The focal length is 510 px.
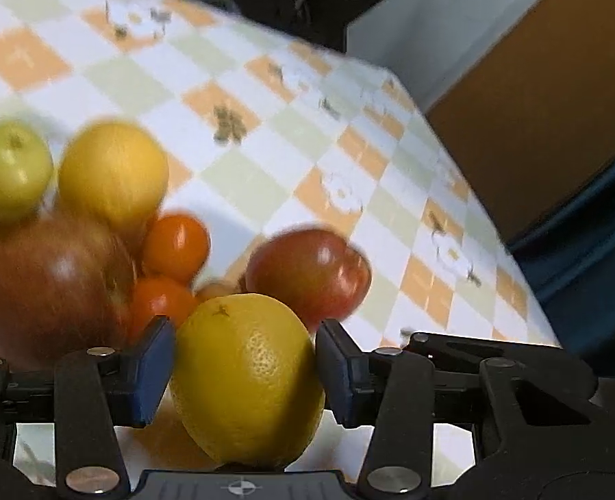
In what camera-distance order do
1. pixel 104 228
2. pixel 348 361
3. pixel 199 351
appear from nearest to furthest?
pixel 348 361
pixel 199 351
pixel 104 228

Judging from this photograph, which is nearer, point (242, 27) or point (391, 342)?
point (391, 342)

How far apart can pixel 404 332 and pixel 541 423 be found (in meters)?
0.28

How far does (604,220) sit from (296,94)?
712mm

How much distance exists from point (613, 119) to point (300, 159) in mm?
725

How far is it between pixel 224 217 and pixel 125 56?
0.15 metres

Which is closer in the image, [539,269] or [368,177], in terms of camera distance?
[368,177]

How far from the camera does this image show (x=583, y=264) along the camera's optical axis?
841 mm

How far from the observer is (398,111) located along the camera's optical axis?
61.0cm

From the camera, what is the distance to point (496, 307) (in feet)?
1.55

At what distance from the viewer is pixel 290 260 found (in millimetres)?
264

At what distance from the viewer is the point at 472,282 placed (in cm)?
46.9

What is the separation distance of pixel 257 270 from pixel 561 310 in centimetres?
77.1

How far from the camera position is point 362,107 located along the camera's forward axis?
21.40 inches

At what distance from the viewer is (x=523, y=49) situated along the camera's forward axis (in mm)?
822

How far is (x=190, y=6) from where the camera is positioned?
453 millimetres

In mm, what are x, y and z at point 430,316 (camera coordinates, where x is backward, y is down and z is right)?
(-390, 52, 96)

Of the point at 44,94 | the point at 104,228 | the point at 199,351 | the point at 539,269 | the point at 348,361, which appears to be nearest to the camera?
the point at 348,361

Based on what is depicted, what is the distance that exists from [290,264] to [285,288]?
0.042 ft

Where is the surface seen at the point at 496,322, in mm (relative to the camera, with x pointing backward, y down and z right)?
(-453, 69, 177)

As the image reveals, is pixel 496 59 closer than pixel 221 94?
No

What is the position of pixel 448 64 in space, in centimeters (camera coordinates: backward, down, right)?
(-144.0, -54.7, 43.8)

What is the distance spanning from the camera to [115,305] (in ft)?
0.57
